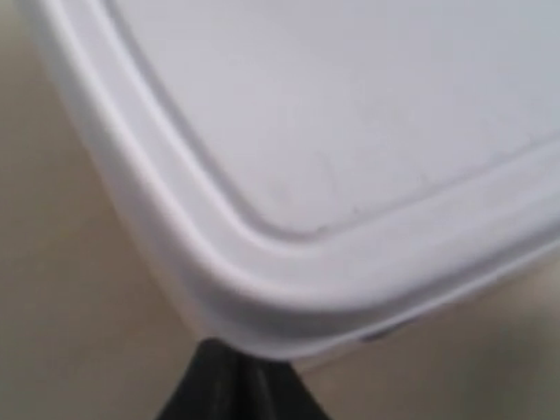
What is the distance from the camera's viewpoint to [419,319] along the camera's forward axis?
6.82 inches

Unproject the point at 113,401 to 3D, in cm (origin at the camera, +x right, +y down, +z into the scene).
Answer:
(-3.9, 4.5, 15.6)

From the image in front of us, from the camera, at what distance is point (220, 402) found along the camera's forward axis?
9.1 cm

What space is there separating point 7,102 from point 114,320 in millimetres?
74

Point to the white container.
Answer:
(371, 114)

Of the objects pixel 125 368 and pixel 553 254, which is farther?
pixel 553 254

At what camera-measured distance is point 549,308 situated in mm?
180

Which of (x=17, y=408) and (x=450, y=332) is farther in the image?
(x=450, y=332)

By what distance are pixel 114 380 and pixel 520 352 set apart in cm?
10.0

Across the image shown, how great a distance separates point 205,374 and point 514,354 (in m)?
0.102

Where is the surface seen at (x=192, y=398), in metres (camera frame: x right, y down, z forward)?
(-0.012, 0.026, 0.092)

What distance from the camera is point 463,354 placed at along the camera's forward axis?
0.172 m

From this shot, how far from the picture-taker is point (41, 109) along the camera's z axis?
190mm

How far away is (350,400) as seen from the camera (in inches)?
6.43

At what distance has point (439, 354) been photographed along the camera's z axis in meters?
0.171

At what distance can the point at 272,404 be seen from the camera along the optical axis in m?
0.091
